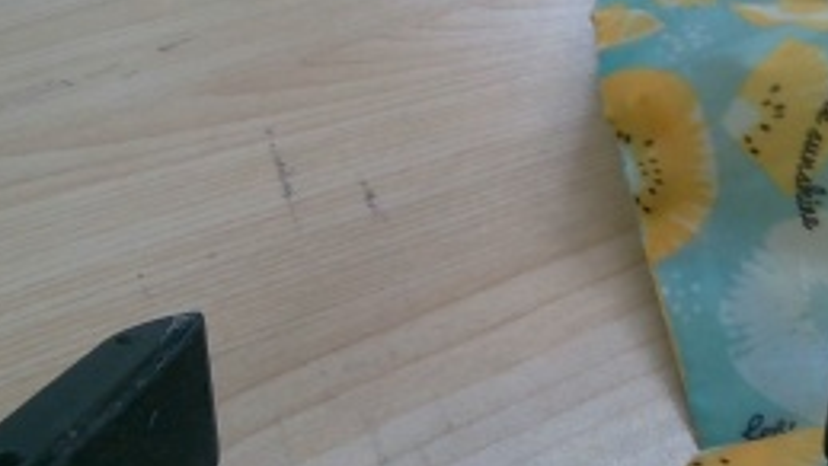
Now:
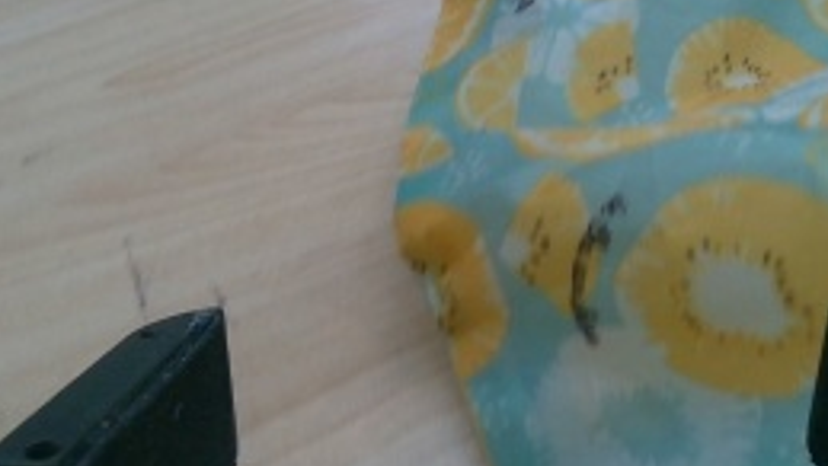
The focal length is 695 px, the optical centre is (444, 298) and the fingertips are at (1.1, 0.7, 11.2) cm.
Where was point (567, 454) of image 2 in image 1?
[764, 344]
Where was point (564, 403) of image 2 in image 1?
[766, 291]
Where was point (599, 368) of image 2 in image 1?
[812, 254]
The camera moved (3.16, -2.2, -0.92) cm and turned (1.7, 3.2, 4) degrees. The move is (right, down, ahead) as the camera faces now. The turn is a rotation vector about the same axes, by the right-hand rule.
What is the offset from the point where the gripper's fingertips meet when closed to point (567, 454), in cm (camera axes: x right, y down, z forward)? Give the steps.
In image 1: (764, 344)
Lens distortion: small
With the camera's turn undone = (764, 344) rotated by (-1.7, -3.2, -4) degrees = (722, 343)
Parallax in x = 722 - 567 = 155 px
Pixels from centre = 722 - 444 = 278 px
Depth = (focal length × move right - pixels from centre × move ahead) / parallax = (695 × 3.16 - 278 × (-0.92)) / 155 = (2196.2 - (-255.76)) / 155 = 2451.96 / 155 = 15.8 cm
Right of the camera = (x - centre x) × depth / focal length = (567 - 444) × 15.8 / 695 = 2.8 cm
Down from the camera = (y - centre y) × depth / focal length = (454 - 298) × 15.8 / 695 = 3.5 cm
Offset = (right, down, depth) - fingertips = (2.8, 3.5, 15.8) - (1.1, 0.7, 11.2) = (1.7, 2.8, 4.6) cm
Is that point where the fingertips would close? no
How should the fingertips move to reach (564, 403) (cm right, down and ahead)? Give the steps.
In image 1: (766, 291)
Lens distortion: small
With the camera's turn undone = (766, 291) rotated by (-1.7, -3.2, -4) degrees = (719, 291)
Parallax in x = 719 - 564 = 155 px
Pixels from centre = 719 - 444 = 275 px
Depth = (focal length × move right - pixels from centre × move ahead) / parallax = (695 × 3.16 - 275 × (-0.92)) / 155 = (2196.2 - (-253)) / 155 = 2449.2 / 155 = 15.8 cm
Right of the camera = (x - centre x) × depth / focal length = (564 - 444) × 15.8 / 695 = 2.7 cm
Down from the camera = (y - centre y) × depth / focal length = (403 - 298) × 15.8 / 695 = 2.4 cm
Offset = (right, down, depth) - fingertips = (2.7, 2.4, 15.8) - (1.1, 0.7, 11.2) = (1.6, 1.7, 4.6) cm
Is that point where the fingertips would close? no
